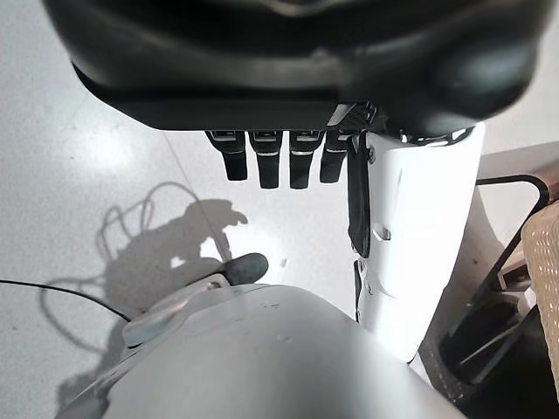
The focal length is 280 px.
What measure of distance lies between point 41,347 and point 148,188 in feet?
0.983

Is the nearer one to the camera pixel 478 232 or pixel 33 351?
pixel 33 351

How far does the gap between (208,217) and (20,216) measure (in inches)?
12.36

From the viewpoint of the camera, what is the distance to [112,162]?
0.539m

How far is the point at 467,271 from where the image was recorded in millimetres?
648

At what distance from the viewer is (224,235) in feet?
1.901

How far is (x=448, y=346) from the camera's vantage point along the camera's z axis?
0.612 metres

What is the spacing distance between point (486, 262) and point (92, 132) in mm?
884

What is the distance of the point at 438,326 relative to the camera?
0.613 meters

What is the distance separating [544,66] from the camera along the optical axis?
86.8 centimetres

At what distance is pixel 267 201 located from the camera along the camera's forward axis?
0.612 m

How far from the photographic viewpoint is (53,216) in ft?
1.659

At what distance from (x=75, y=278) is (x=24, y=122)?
292 millimetres

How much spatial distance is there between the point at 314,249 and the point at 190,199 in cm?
28.1

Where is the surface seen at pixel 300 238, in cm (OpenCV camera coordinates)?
(3.0, 7.4, 62.2)

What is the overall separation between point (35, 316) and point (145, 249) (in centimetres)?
18.1

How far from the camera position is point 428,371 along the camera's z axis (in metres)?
0.597

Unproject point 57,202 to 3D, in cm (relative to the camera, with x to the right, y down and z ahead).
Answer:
(-41.1, -0.4, 50.9)

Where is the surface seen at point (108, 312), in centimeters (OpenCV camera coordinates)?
(-29.4, 17.8, 47.0)

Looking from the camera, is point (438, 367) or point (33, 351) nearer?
point (33, 351)
